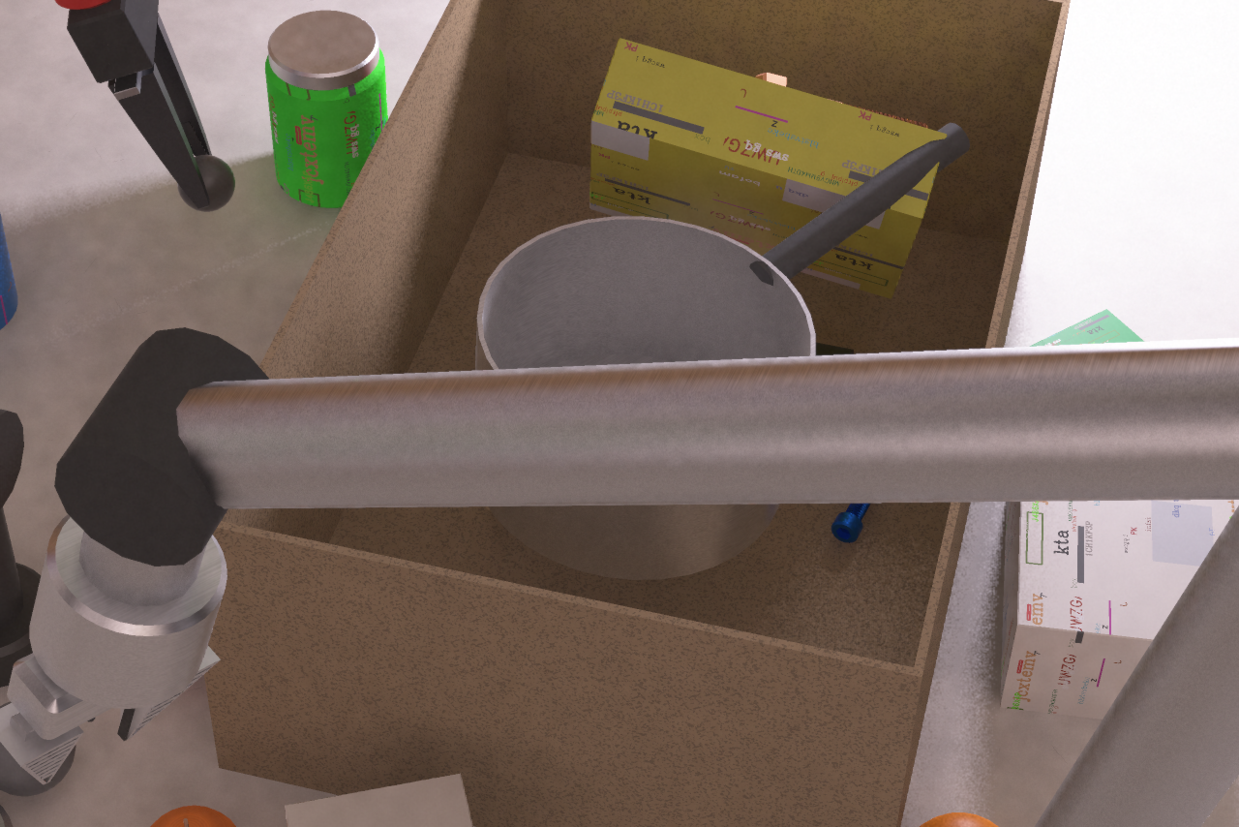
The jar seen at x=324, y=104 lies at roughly 1.75 meters from the camera.
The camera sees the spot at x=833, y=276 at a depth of 1.69 meters.
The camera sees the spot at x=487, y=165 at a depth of 1.81 meters.
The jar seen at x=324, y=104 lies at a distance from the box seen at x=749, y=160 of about 0.36 meters.
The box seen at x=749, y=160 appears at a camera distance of 1.55 meters.
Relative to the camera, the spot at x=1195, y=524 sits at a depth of 1.51 meters.
